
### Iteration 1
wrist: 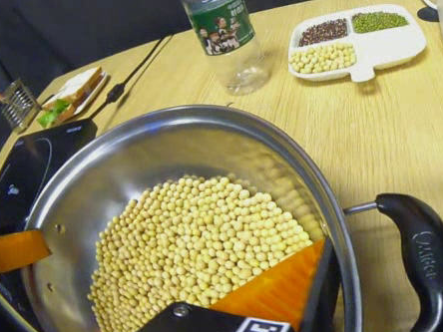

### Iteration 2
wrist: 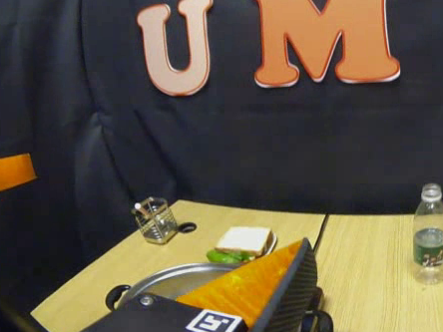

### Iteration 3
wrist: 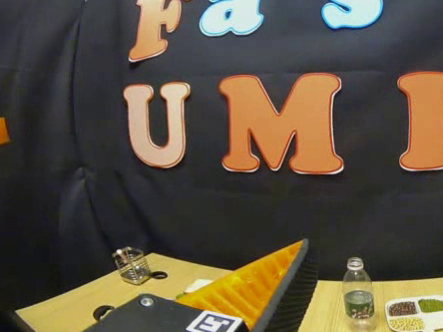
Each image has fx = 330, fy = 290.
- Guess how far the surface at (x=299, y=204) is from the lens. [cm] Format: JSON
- {"estimate_cm": 87.4}
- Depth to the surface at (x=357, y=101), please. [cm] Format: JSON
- {"estimate_cm": 77.0}
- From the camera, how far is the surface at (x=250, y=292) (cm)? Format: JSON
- {"estimate_cm": 11.6}
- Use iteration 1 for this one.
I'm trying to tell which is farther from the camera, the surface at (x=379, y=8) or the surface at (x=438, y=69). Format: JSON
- {"estimate": "surface at (x=379, y=8)"}
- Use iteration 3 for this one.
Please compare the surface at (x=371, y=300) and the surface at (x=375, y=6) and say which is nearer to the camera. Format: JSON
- {"estimate": "surface at (x=371, y=300)"}
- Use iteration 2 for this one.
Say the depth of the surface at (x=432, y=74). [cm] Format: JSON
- {"estimate_cm": 54.9}
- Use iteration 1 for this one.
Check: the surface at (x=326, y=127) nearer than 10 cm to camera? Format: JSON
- {"estimate": false}
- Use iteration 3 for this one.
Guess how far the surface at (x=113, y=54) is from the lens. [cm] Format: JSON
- {"estimate_cm": 109.7}
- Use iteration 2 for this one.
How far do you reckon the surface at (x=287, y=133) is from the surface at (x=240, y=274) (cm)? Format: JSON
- {"estimate_cm": 67.5}
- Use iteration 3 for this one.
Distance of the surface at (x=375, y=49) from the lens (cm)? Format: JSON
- {"estimate_cm": 72.9}
